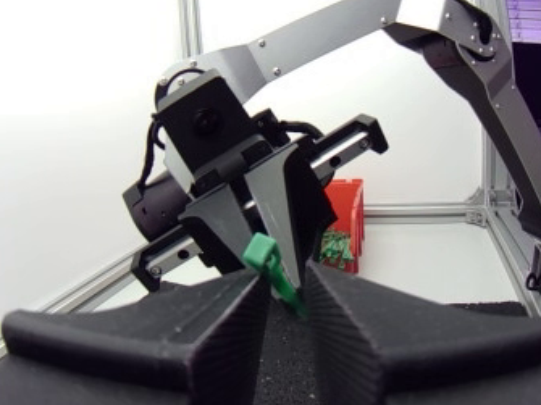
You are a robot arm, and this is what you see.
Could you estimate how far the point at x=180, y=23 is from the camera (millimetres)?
From the viewpoint of this photo, the point at x=180, y=23 is 855 millimetres away.
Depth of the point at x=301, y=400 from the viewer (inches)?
Seen from the camera, the point at x=301, y=400 lies at a depth of 13.4 inches.
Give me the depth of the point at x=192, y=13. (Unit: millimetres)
The point at x=192, y=13 has a depth from the camera of 846 millimetres.
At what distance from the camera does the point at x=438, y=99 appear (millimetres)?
Measured from the camera, the point at x=438, y=99 is 733 millimetres away.
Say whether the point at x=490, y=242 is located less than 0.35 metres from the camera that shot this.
No
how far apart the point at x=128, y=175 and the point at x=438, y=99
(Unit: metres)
The segment joining the point at x=128, y=175 and the point at x=438, y=99 has a length of 0.695 metres.
